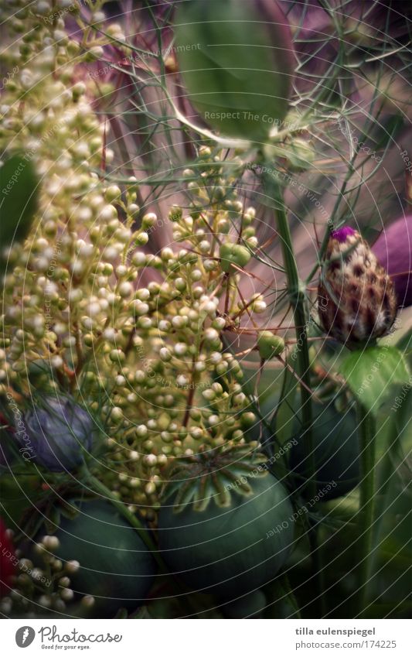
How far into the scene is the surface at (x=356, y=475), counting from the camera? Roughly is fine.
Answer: ~27 cm
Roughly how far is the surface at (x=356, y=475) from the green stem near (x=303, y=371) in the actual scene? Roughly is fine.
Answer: ~3 cm
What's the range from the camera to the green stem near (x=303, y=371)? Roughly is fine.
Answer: ~26 cm
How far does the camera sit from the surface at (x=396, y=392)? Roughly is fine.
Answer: ~27 cm
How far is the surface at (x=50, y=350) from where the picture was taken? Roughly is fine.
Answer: ~25 cm
